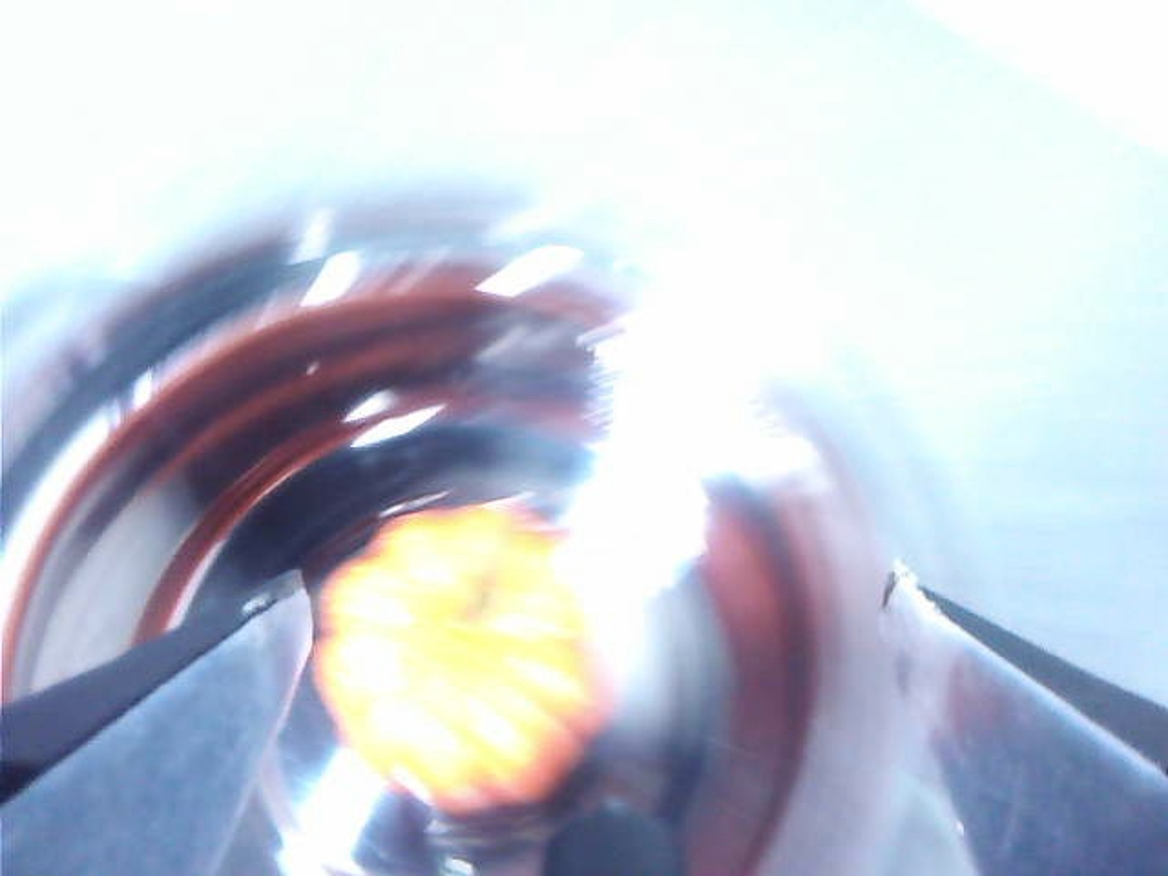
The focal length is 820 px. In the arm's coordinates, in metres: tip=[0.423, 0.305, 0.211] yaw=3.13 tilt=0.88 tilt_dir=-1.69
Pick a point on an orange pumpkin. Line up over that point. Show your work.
Orange pumpkin: at (458, 659)
Going straight down, the gripper lands at: (547, 702)
Gap right in the image ≈ -0.024 m
Gap up in the image ≈ 0.010 m
Image right, in the arm's axes = (cos(yaw), sin(yaw)) = (cos(3.13), sin(3.13)) = (-1.000, 0.012)
Image up, in the arm's axes = (-sin(yaw), cos(yaw)) = (-0.012, -1.000)
Move = gap right × image right + gap up × image up = -0.024 × (-1.000, 0.012) + 0.010 × (-0.012, -1.000) = (0.024, -0.010) m
Goal = tip + move = (0.423, 0.305) + (0.024, -0.010) = (0.447, 0.295) m
Length of the move = √(0.024² + (-0.010)²) = 0.026 m
Lined up already (within 0.02 m)? 0.026 ≥ 0.02, so no
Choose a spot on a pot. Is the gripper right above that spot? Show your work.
Pot: at (221, 458)
Going straight down, the gripper lands at: (547, 702)
Gap right in the image ≈ -0.102 m
Gap up in the image ≈ 0.075 m
Image right, in the arm's axes = (cos(yaw), sin(yaw)) = (cos(3.13), sin(3.13)) = (-1.000, 0.012)
Image up, in the arm's axes = (-sin(yaw), cos(yaw)) = (-0.012, -1.000)
Move = gap right × image right + gap up × image up = -0.102 × (-1.000, 0.012) + 0.075 × (-0.012, -1.000) = (0.101, -0.076) m
Goal = tip + move = (0.423, 0.305) + (0.101, -0.076) = (0.524, 0.229) m
Length of the move = √(0.101² + (-0.076)²) = 0.126 m
Lined up (within 0.02 m)? 0.126 ≥ 0.02, so no
